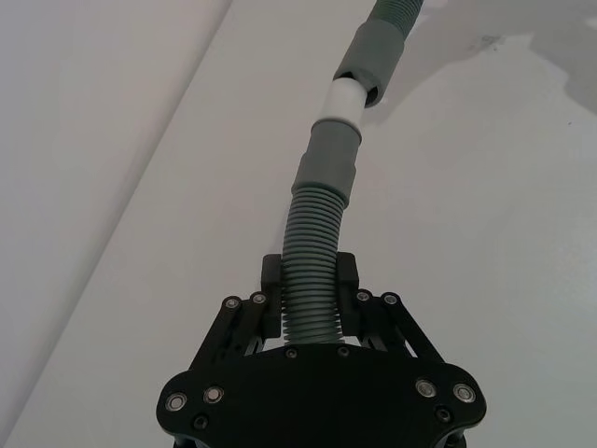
Prompt: Give me the depth of the spot at (150, 128).
[A] 16.3 inches [B] 31.3 inches [C] 60.2 inches
Response: A

Prompt: What's the camera's distance to the spot at (419, 220)?
[A] 18.0 inches [B] 6.9 inches [C] 11.1 inches [D] 4.2 inches
Response: C

Prompt: between the spot at (237, 343) and the spot at (53, 36) which is further from camera
[A] the spot at (237, 343) [B] the spot at (53, 36)
Response: B

Prompt: What's the camera depth reading for the spot at (76, 99)?
[A] 25.9 inches [B] 97.7 inches [C] 13.3 inches [D] 50.3 inches
Response: C

Prompt: Tell me whether the spot at (330, 398) is closer to the camera than the spot at (262, 14).
[A] No [B] Yes
Response: B

Prompt: Quick check: how far is the spot at (53, 36) from the spot at (150, 128)?
[A] 4.8 inches [B] 7.7 inches [C] 12.4 inches
Response: A

